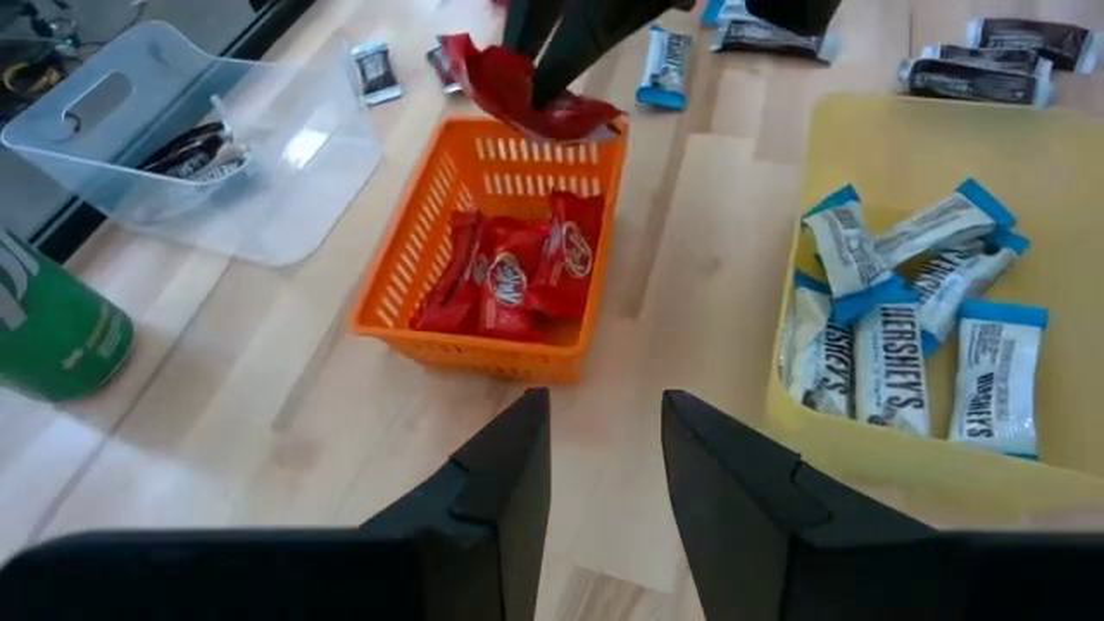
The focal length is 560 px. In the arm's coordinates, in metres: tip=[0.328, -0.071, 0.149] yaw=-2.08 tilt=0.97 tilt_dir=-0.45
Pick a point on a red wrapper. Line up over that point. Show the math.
Red wrapper: at (558, 290)
Going straight down, the gripper lands at: (615, 576)
Gap right in the image ≈ -0.022 m
Gap up in the image ≈ 0.136 m
Image right, in the arm's axes = (cos(yaw), sin(yaw)) = (cos(-2.08), sin(-2.08)) = (-0.487, -0.873)
Image up, in the arm's axes = (-sin(yaw), cos(yaw)) = (0.873, -0.487)
Move = gap right × image right + gap up × image up = -0.022 × (-0.487, -0.873) + 0.136 × (0.873, -0.487) = (0.129, -0.047) m
New position = tip + move = (0.328, -0.071) + (0.129, -0.047) = (0.457, -0.118) m
Length of the move = √(0.129² + (-0.047)²) = 0.137 m
Lined up already (within 0.02 m)? 0.137 ≥ 0.02, so no
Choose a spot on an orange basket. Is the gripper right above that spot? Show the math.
Orange basket: at (489, 171)
Going straight down, the gripper lands at: (615, 576)
Gap right in the image ≈ -0.065 m
Gap up in the image ≈ 0.229 m
Image right, in the arm's axes = (cos(yaw), sin(yaw)) = (cos(-2.08), sin(-2.08)) = (-0.487, -0.873)
Image up, in the arm's axes = (-sin(yaw), cos(yaw)) = (0.873, -0.487)
Move = gap right × image right + gap up × image up = -0.065 × (-0.487, -0.873) + 0.229 × (0.873, -0.487) = (0.232, -0.055) m
New position = tip + move = (0.328, -0.071) + (0.232, -0.055) = (0.560, -0.126) m
Length of the move = √(0.232² + (-0.055)²) = 0.238 m
Lined up (within 0.02 m)? 0.238 ≥ 0.02, so no
